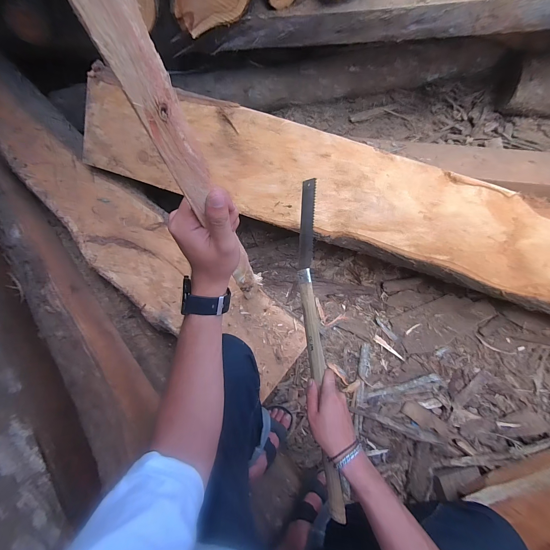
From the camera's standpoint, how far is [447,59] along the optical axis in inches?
44.79

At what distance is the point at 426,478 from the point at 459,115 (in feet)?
4.575

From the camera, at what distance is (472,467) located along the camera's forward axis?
789 mm

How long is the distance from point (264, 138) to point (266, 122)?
3.8 cm

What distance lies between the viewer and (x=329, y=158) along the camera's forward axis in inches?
28.46

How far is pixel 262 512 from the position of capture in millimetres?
680

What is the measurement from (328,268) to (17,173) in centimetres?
110.7

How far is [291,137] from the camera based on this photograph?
72.4 centimetres

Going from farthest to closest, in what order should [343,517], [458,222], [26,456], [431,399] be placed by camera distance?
[431,399] > [458,222] > [26,456] > [343,517]

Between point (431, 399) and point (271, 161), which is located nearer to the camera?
point (271, 161)

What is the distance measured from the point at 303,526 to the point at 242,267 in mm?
613

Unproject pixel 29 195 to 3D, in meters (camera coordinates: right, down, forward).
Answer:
(-0.855, -0.277, 0.934)

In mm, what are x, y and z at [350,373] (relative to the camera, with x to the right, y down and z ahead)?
(254, 332, 906)

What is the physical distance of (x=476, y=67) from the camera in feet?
3.765

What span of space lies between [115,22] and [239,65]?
4.213ft

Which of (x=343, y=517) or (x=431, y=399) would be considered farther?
(x=431, y=399)

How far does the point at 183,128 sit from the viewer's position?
160 millimetres

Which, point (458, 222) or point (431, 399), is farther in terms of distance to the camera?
point (431, 399)

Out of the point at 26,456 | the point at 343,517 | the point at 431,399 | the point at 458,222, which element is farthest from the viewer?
the point at 431,399

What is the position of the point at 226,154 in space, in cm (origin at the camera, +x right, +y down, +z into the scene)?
(-13.8, -34.1, 75.9)

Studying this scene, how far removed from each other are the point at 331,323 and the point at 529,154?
98.3 cm

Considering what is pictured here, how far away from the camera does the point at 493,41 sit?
42.67 inches

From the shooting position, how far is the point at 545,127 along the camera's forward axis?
1.180 meters
